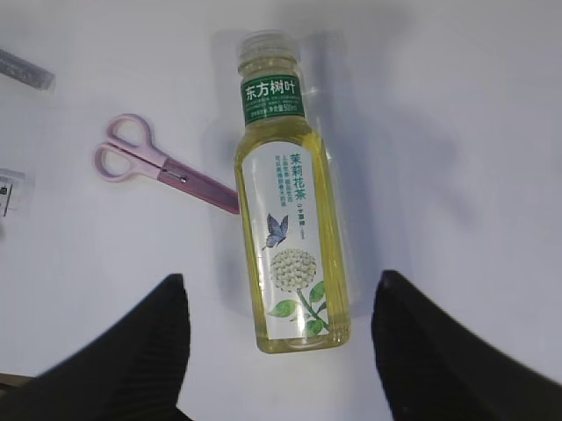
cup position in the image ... No cup visible.
